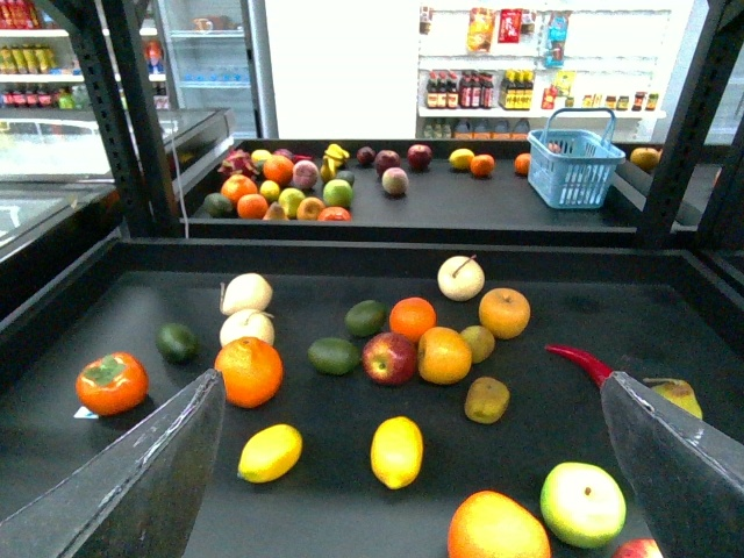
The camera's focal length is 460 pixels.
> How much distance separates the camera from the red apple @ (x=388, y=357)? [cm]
67.7 cm
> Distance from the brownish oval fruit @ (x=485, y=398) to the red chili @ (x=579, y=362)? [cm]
21.3 cm
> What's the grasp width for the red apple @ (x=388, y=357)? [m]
0.080 m
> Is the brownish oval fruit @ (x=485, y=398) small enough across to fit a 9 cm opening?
Yes
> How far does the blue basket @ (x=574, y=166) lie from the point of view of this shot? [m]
1.297 m
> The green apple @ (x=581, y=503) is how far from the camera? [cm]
47.9 cm
